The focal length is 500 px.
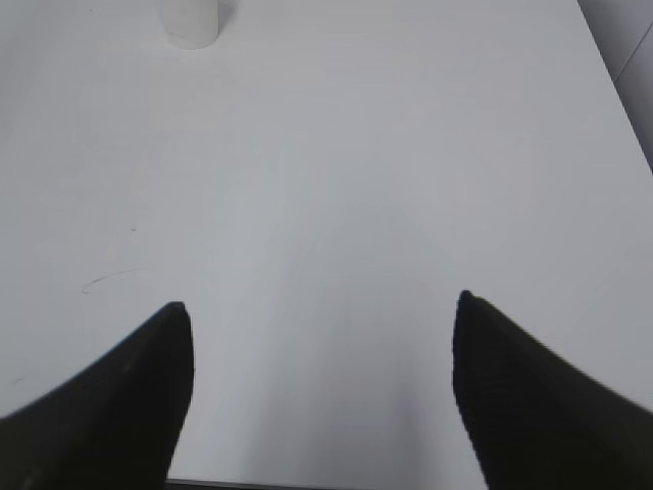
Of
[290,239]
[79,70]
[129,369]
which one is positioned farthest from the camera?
[79,70]

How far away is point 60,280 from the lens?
13.56 inches

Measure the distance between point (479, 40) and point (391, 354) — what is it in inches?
14.77

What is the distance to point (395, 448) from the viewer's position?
0.960ft

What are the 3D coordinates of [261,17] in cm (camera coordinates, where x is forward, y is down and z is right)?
(54.5, -22.6, -7.3)

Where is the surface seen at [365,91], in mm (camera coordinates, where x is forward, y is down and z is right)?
(481, -130, 36)

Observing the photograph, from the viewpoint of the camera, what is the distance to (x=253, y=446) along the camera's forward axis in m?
0.29

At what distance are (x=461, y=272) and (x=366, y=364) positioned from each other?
0.10m

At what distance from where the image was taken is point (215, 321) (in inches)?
13.10

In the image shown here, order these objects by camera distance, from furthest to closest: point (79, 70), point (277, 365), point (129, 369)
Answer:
point (79, 70), point (277, 365), point (129, 369)

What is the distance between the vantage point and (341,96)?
474mm

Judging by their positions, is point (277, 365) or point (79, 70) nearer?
point (277, 365)

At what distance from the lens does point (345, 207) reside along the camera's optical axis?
395 millimetres

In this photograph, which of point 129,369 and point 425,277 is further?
point 425,277

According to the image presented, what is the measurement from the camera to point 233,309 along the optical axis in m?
0.34

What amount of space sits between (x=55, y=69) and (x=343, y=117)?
27.4cm

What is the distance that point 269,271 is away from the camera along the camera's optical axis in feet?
1.17

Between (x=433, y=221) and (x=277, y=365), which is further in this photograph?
(x=433, y=221)

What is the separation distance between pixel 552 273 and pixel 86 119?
0.40m

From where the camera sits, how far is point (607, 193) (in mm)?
418

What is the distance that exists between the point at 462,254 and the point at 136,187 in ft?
0.85

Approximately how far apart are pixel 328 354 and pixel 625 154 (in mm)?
326

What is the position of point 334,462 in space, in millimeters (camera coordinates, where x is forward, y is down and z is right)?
(286, 134, 3)
